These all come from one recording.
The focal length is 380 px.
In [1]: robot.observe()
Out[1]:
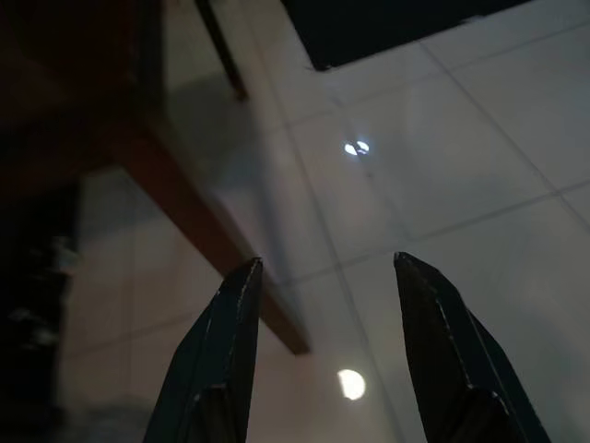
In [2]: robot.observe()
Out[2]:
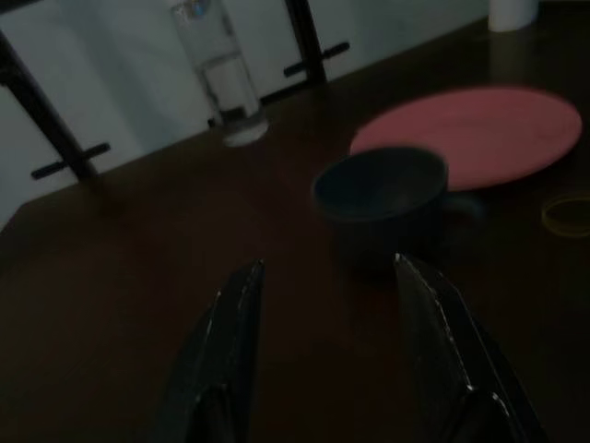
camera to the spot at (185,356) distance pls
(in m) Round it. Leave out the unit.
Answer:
0.07
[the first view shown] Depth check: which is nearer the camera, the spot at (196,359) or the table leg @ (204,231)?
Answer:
spot at (196,359)
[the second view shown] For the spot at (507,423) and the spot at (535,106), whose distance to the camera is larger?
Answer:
spot at (535,106)
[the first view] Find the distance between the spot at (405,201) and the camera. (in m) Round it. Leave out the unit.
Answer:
0.96
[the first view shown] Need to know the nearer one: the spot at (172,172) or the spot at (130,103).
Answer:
spot at (130,103)
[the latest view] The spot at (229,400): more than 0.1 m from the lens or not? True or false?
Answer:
false
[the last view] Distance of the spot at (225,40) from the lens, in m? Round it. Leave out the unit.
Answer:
0.52
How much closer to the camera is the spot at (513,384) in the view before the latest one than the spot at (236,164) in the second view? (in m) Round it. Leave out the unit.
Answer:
0.47
